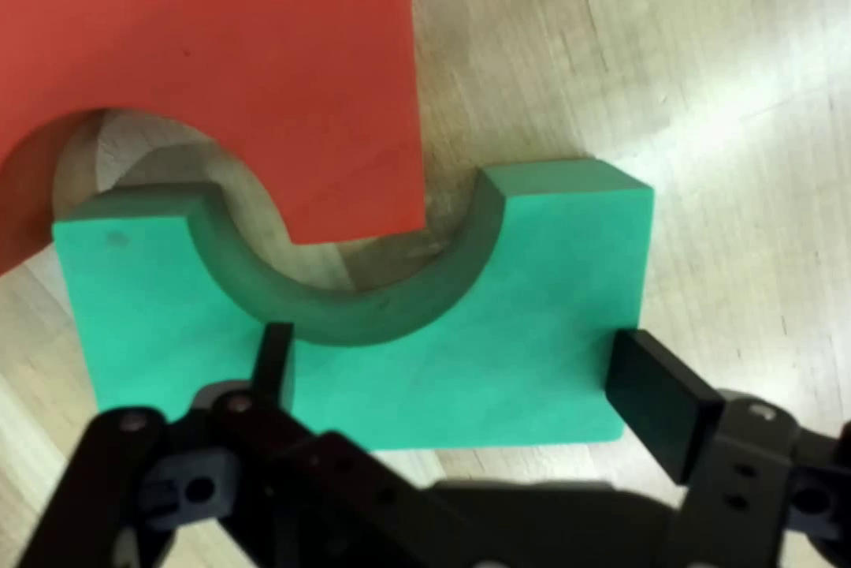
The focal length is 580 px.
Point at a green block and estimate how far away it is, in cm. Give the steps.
Position in the image: (453, 360)
Edges: (79, 330), (640, 297)
Size in the image = √((640 - 79)² + (330 - 297)²) = 562 px
True size ≈ 15.1 cm
Distance = focal length · true size / size in the image = 580 · 15.1 / 562 = 15.6 cm
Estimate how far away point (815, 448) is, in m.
0.113
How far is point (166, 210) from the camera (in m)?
0.150
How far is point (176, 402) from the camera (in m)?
0.166
